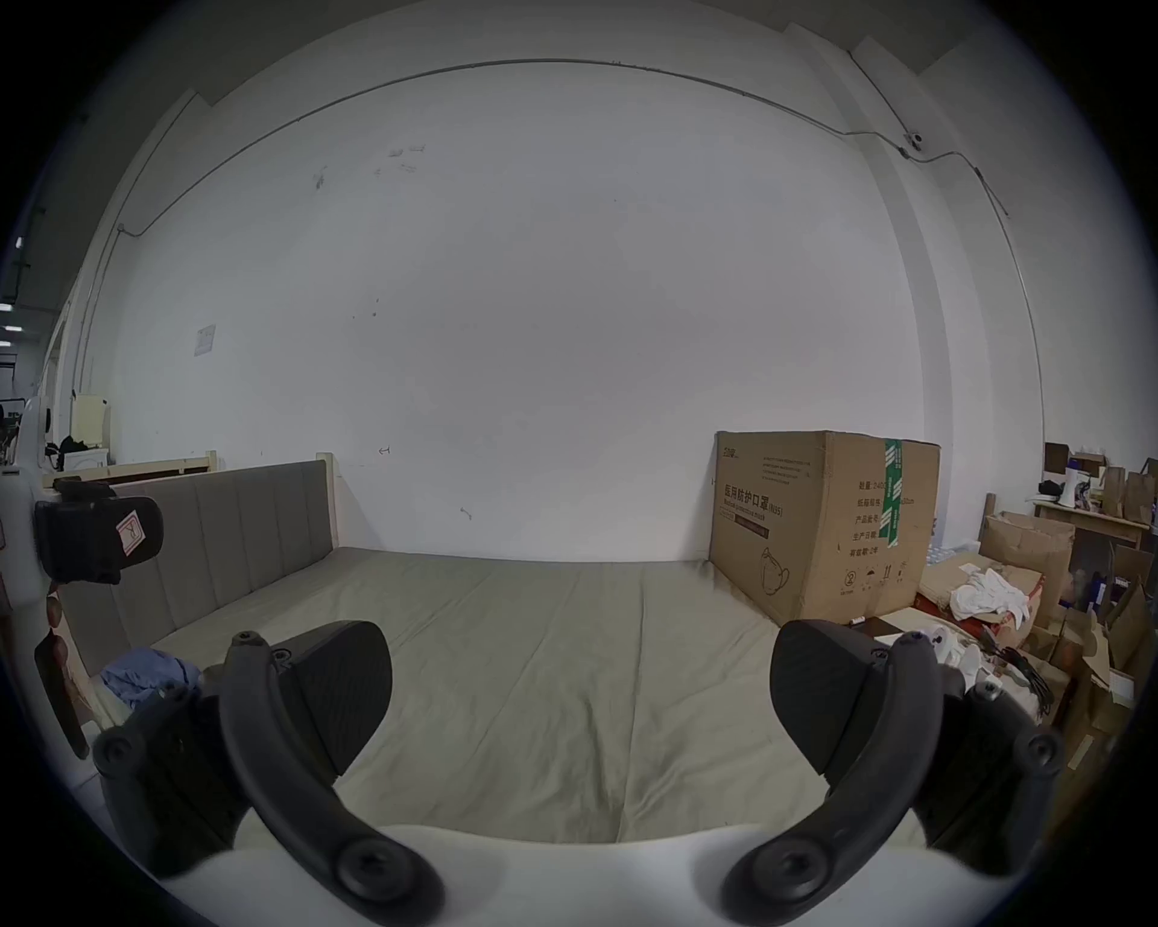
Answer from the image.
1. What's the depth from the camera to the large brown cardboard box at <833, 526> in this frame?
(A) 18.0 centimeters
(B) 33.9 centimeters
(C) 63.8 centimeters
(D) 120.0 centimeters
(C)
